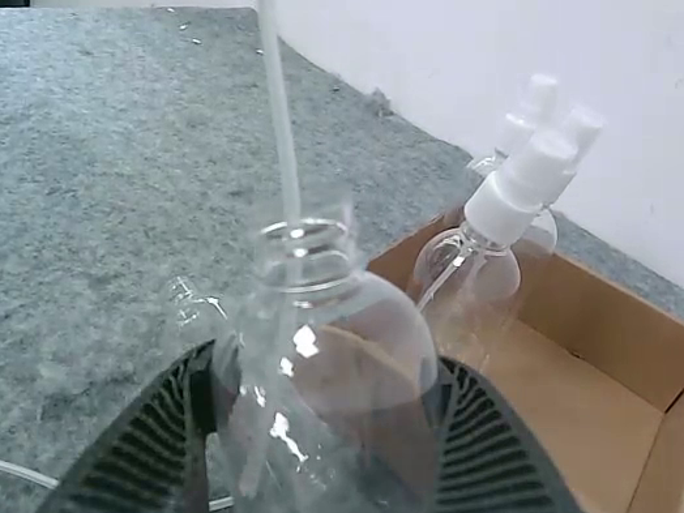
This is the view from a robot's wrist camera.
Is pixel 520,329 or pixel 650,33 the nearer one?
Pixel 520,329.

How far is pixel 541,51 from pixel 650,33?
9.1cm.

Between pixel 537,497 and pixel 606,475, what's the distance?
26.8cm.

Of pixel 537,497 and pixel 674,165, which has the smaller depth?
Pixel 537,497.

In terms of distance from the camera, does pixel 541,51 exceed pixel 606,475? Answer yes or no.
Yes.

